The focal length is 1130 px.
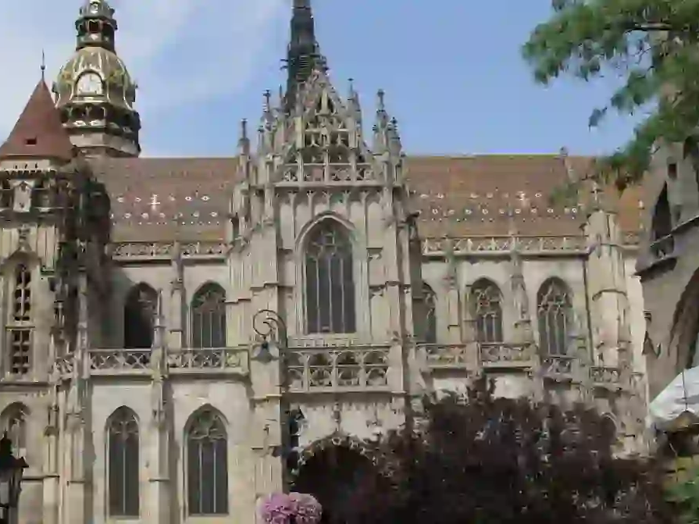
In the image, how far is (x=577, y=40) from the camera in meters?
12.2

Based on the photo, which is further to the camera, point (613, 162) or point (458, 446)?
point (458, 446)

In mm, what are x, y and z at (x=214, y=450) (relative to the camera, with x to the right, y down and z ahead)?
(-4300, 6015, 35849)

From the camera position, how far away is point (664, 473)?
1970cm

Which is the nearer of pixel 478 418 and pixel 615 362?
pixel 478 418

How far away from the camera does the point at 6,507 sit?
1372cm

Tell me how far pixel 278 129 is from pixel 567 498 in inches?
946

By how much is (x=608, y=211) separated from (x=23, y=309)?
23623mm

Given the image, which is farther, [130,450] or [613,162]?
[130,450]

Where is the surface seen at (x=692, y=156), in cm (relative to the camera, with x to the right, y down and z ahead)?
(733, -225, 2422)

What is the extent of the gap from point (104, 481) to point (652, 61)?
26.8 metres

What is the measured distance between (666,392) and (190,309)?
24.2 m

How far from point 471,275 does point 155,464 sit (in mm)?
16546

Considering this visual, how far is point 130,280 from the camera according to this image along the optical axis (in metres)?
45.4

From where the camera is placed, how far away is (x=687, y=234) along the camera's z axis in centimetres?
2439

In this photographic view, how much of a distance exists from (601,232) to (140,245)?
1864 cm

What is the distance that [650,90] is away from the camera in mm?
12078

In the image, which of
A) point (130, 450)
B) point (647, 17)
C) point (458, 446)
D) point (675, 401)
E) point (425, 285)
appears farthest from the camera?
point (425, 285)

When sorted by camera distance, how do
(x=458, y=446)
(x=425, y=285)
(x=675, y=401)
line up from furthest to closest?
(x=425, y=285)
(x=675, y=401)
(x=458, y=446)

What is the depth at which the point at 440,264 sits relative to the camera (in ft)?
151

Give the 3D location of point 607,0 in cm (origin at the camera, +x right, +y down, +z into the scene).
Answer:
(274, -279, 1206)

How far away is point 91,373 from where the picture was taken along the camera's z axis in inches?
1412

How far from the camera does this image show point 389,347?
36.2 meters
